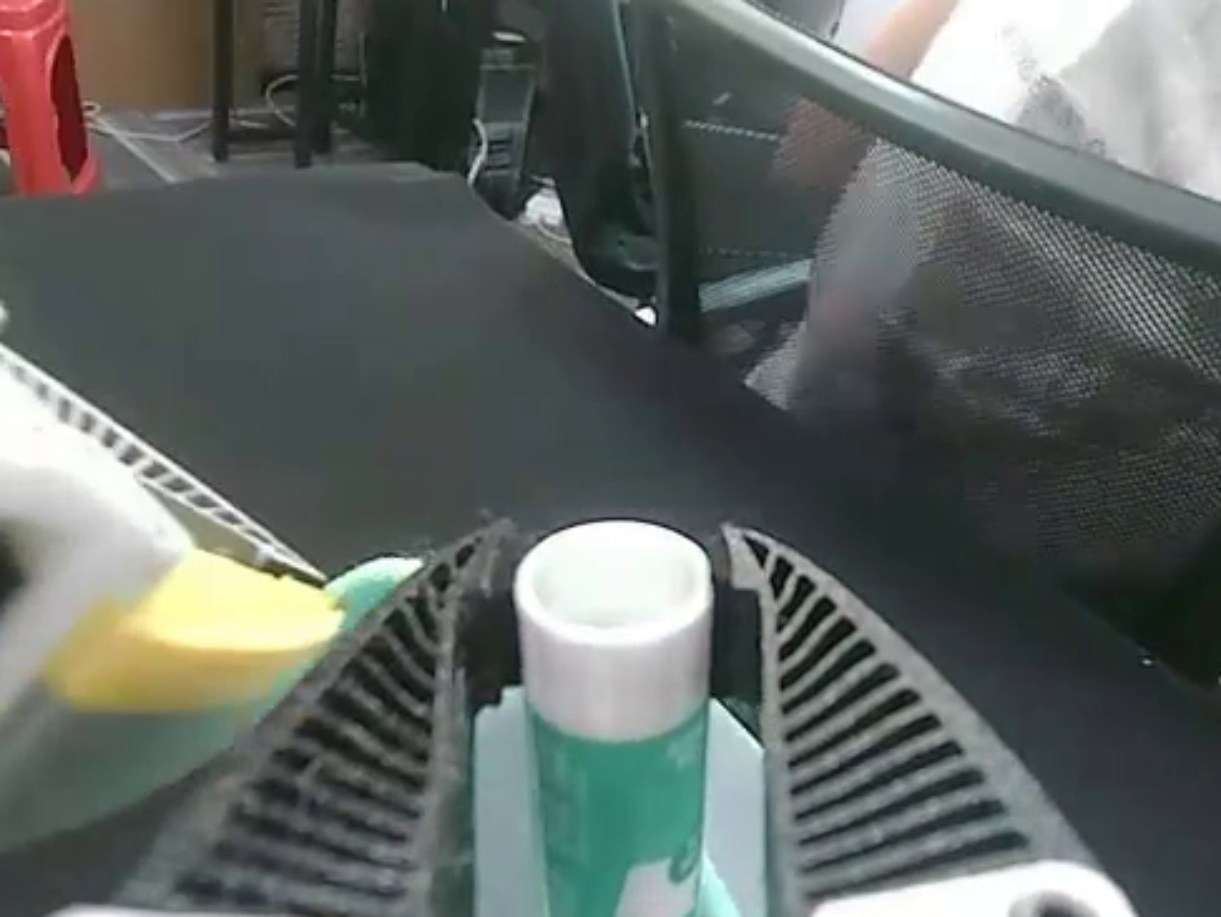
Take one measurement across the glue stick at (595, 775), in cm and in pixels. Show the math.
True size ≈ 2.0 cm
Opposite edges: (531, 775), (704, 775)
Size in the image = 704 - 531 = 173 px
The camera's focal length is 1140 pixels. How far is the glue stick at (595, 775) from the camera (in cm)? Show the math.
Depth = focal length * true size / size in the image = 1140 * 2.0 / 173 = 13.2 cm
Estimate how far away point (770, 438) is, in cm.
55.9
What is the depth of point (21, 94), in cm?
141.1
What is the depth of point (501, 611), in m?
0.12
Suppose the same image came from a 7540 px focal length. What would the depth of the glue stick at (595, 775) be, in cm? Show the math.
Depth = focal length * true size / size in the image = 7540 * 2.0 / 173 = 87.2 cm
